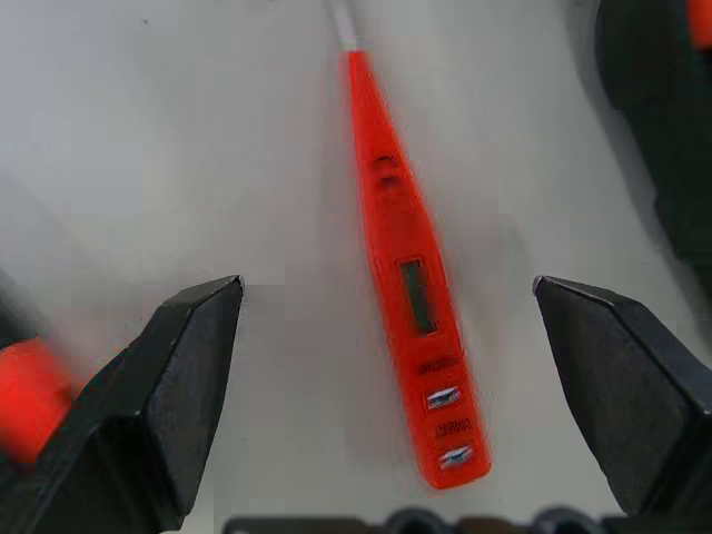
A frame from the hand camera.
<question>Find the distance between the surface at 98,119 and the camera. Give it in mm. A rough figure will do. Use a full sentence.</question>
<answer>The surface at 98,119 is at a depth of 101 mm.</answer>
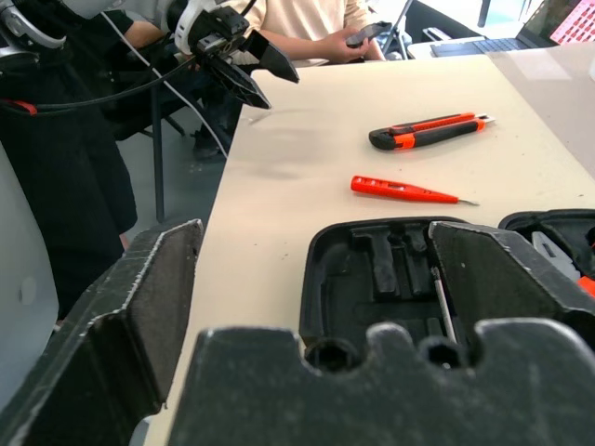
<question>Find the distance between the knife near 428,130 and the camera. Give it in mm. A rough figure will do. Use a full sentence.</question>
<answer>The knife near 428,130 is at a depth of 429 mm.</answer>
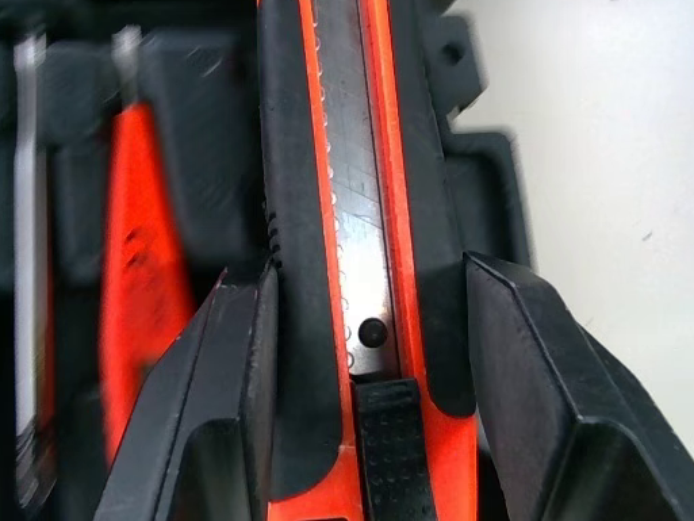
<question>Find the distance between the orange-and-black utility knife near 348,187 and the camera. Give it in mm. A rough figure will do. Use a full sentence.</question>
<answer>The orange-and-black utility knife near 348,187 is at a depth of 107 mm.</answer>
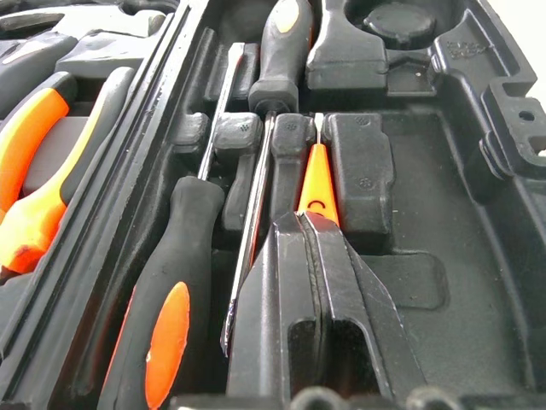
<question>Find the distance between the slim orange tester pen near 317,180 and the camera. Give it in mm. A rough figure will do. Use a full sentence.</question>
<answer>The slim orange tester pen near 317,180 is at a depth of 114 mm.</answer>
